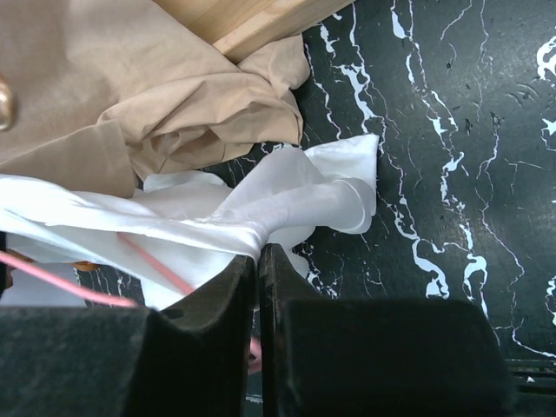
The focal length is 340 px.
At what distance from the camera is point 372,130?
0.352 metres

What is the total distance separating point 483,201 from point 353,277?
159 mm

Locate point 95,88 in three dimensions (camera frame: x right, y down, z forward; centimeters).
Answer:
(-19.6, -13.2, 36.1)

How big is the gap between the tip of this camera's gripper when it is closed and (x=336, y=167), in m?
0.239

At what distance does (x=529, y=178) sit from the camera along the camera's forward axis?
0.292 m

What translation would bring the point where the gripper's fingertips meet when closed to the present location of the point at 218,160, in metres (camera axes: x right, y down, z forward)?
(-0.072, -0.085, 0.307)

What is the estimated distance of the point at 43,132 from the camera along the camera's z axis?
0.321 metres

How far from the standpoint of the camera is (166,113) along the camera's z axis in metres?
0.363

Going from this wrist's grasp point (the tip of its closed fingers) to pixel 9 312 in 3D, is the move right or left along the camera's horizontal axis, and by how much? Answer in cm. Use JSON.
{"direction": "left", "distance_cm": 1.9}

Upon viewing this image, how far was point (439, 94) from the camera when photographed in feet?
1.028

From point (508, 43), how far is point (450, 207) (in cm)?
14.6

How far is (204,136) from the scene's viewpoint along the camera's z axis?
42.2 centimetres

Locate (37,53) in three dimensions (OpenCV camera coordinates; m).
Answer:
(-0.232, -0.153, 0.326)

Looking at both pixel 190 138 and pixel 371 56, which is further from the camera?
pixel 190 138

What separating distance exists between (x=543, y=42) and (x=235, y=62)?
283 mm

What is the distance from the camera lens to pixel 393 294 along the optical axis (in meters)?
0.378

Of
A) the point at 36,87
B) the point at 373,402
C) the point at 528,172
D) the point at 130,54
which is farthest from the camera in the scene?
the point at 130,54

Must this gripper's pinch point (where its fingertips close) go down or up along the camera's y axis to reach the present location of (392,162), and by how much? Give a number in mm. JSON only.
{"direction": "up", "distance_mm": 68}

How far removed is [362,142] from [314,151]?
0.181 ft

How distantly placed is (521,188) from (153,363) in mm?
346

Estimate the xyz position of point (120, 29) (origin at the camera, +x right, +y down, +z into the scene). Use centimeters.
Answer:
(-16.6, -19.1, 35.5)

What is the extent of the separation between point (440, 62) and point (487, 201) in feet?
0.439

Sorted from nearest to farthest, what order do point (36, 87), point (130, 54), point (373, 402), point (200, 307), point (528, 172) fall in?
point (373, 402) → point (200, 307) → point (528, 172) → point (36, 87) → point (130, 54)

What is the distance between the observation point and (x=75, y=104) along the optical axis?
1.133 feet

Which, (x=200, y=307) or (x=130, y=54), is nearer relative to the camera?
(x=200, y=307)

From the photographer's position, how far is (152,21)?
0.361 m

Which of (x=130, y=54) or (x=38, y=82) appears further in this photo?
(x=130, y=54)
